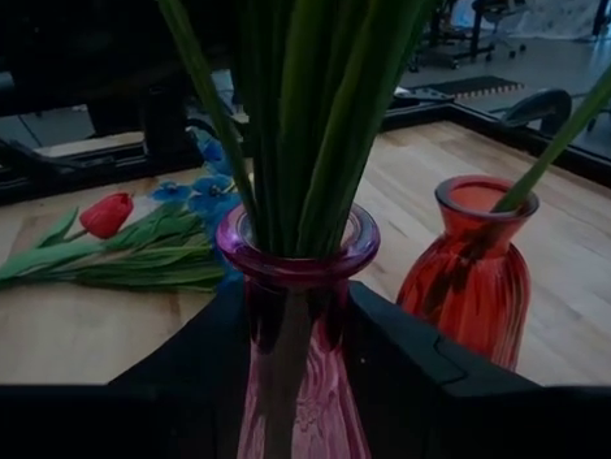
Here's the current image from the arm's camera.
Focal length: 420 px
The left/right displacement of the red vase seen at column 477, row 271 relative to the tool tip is 3.1 inches right.
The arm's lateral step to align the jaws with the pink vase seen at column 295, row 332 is 0.1 inches left.
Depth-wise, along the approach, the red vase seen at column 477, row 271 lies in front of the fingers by 2.2 inches.
